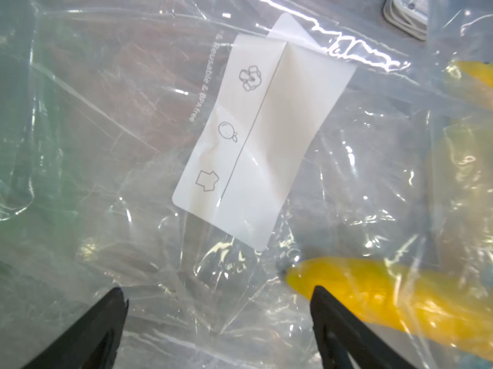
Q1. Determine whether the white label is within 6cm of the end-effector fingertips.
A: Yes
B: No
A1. B

